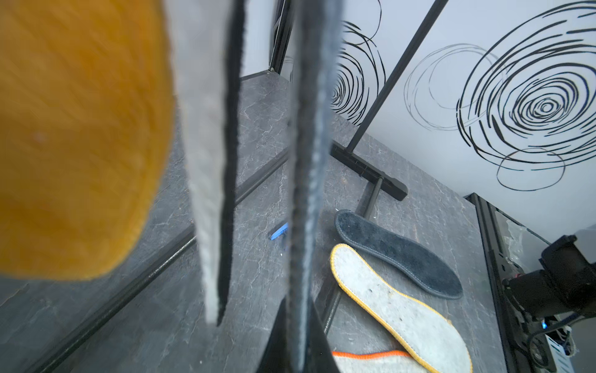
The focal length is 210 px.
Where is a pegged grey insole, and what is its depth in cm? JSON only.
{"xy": [363, 235], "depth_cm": 33.6}
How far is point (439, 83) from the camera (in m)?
0.54
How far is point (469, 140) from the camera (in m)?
0.56
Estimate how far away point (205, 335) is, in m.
0.21
